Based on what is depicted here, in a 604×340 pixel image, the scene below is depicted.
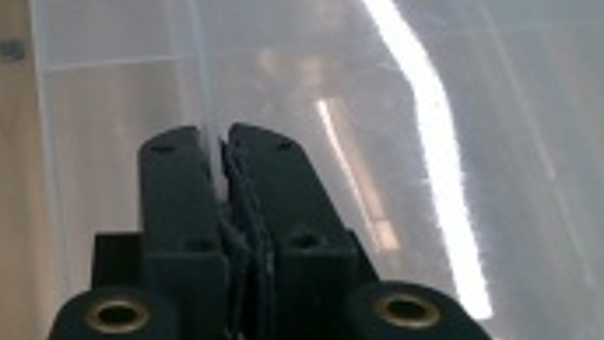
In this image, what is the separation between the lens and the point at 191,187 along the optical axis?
9.4 centimetres

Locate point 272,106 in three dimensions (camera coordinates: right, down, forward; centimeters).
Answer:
(-0.9, -1.8, 22.2)

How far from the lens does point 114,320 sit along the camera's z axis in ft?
0.231

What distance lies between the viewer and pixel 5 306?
0.262 metres

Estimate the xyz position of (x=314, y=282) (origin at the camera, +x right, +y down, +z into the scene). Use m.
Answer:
(0.001, 0.011, 0.081)

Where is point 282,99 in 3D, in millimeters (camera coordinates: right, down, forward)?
(-6, -20, 224)

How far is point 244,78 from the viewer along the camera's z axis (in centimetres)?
22.1

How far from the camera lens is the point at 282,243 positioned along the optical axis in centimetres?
8.1

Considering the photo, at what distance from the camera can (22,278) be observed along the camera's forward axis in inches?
10.54

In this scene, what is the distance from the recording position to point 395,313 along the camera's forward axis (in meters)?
0.075

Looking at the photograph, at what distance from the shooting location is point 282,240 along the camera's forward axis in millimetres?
82

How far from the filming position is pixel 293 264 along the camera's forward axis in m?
0.080
